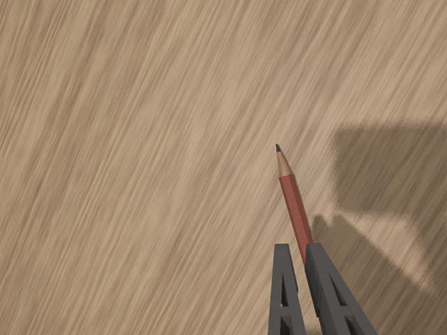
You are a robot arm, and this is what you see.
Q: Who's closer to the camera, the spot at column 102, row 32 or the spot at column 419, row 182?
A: Looks like the spot at column 419, row 182.
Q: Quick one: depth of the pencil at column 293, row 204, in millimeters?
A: About 180 mm from the camera.
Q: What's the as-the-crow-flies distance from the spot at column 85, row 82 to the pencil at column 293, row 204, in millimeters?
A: Close to 164 mm.
